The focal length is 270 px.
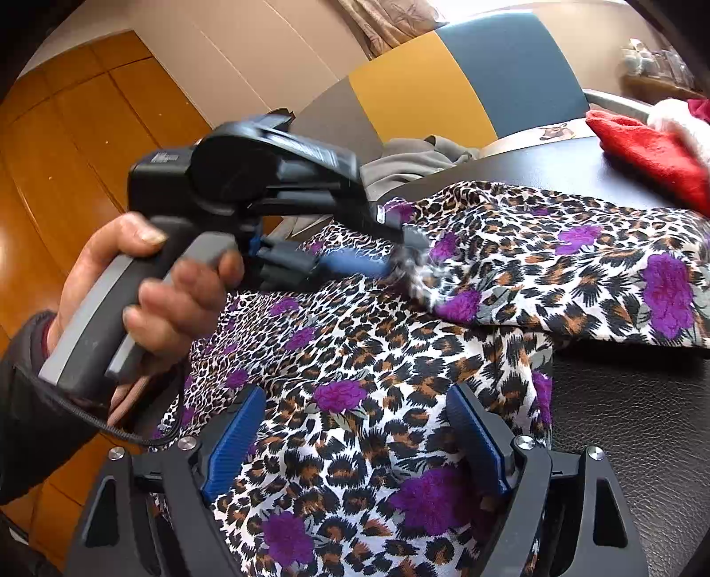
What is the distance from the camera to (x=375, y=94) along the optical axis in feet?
2.60

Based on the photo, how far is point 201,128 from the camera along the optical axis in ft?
3.95

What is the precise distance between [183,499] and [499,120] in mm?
1100

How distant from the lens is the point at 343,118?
896 mm

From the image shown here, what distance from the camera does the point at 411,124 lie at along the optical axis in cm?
82.2

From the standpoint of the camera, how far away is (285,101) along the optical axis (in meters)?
1.06

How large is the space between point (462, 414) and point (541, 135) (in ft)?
2.71

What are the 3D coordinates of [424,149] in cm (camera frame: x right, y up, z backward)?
(23.7, 51.5, -78.4)

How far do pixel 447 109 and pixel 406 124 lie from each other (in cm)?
16.9

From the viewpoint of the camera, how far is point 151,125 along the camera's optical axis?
953 mm

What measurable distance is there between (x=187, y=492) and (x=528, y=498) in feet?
0.30

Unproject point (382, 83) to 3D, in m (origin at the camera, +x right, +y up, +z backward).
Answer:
(0.104, 0.807, -0.752)

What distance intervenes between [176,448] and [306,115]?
4.024 ft

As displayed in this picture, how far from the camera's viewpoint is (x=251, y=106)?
1.12m

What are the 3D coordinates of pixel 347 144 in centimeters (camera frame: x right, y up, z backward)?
(-2.4, 64.3, -96.5)

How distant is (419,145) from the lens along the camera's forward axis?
793 millimetres

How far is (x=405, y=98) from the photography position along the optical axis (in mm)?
766
